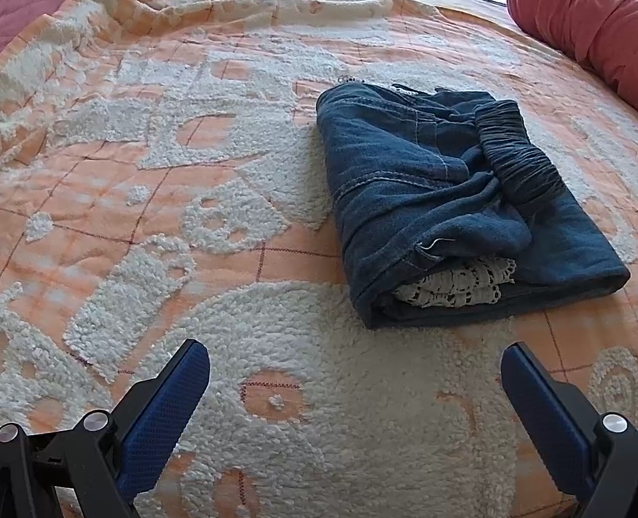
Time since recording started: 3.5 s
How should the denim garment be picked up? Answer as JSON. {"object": "denim garment", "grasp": "pinch several layers together", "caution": "lift slowly so it keeps its shape"}
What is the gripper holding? The gripper isn't holding anything.
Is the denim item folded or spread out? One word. Folded
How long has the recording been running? 3.5 seconds
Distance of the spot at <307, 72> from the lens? 36.3 centimeters or so.
